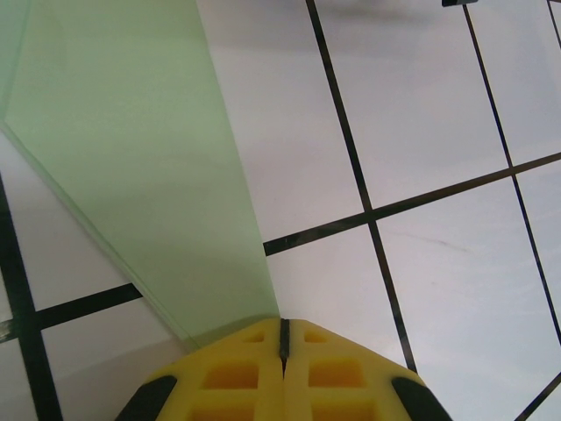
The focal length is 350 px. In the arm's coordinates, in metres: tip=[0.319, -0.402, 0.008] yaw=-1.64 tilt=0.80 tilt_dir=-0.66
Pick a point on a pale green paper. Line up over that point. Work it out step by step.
Pale green paper: at (116, 111)
Spot straight below the gripper: (276, 336)
Gap right in the picture ≈ -0.045 m
Gap up in the picture ≈ 0.056 m
Picture right, in the arm's axes = (cos(yaw), sin(yaw)) = (cos(-1.64), sin(-1.64)) = (-0.069, -0.998)
Picture up, in the arm's axes = (-sin(yaw), cos(yaw)) = (0.998, -0.069)
Move = gap right × picture right + gap up × picture up = -0.045 × (-0.069, -0.998) + 0.056 × (0.998, -0.069) = (0.059, 0.041) m
Goal = tip + move = (0.319, -0.402) + (0.059, 0.041) = (0.378, -0.361) m
Length of the move = √(0.059² + 0.041²) = 0.072 m
Already lined up (within 0.02 m)? 0.072 ≥ 0.02, so no
